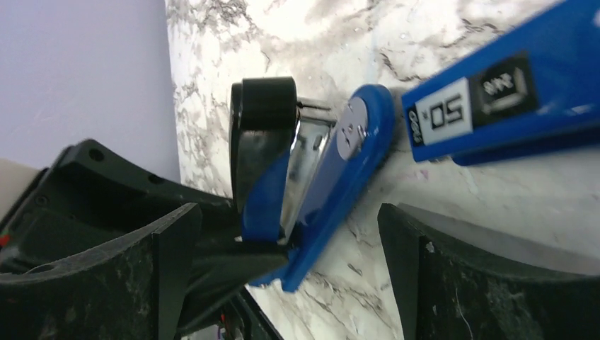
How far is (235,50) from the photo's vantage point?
293 millimetres

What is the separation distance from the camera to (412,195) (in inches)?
5.54

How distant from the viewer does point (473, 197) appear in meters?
0.12

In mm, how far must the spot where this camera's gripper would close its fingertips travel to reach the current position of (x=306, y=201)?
26

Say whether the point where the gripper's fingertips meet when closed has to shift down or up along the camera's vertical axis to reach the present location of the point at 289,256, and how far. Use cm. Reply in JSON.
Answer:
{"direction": "down", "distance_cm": 3.2}

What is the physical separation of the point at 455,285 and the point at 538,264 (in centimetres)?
4.7

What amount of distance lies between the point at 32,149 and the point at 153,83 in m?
0.23

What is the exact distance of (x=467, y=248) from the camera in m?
0.09

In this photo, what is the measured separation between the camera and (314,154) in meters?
0.15

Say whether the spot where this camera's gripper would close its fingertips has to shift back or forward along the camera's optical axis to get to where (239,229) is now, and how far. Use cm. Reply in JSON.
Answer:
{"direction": "forward", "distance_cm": 4.2}

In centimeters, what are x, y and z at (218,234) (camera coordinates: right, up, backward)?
(-5.2, -3.9, -19.0)

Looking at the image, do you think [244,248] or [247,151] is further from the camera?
[244,248]

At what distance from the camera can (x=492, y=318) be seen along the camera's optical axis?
6.2 centimetres

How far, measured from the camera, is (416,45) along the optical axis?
12.9 centimetres

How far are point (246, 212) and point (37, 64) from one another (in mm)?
563

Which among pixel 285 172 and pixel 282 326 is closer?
pixel 285 172

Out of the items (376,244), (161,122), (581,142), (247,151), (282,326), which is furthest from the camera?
(161,122)

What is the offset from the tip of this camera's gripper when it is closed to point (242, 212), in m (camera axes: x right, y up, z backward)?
(-0.025, -0.002, -0.006)

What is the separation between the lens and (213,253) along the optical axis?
15.9 cm

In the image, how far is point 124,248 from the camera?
8.8cm

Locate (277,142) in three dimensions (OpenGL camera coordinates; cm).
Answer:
(-1.0, 1.2, -12.9)

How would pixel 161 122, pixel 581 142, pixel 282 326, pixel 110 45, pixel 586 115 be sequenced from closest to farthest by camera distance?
pixel 586 115 → pixel 581 142 → pixel 282 326 → pixel 110 45 → pixel 161 122

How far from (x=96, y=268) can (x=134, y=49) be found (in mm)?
604

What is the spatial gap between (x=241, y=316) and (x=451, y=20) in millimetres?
373

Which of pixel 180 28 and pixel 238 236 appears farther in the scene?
pixel 180 28

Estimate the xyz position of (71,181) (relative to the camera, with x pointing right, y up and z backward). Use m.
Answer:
(-0.120, -0.005, -0.159)
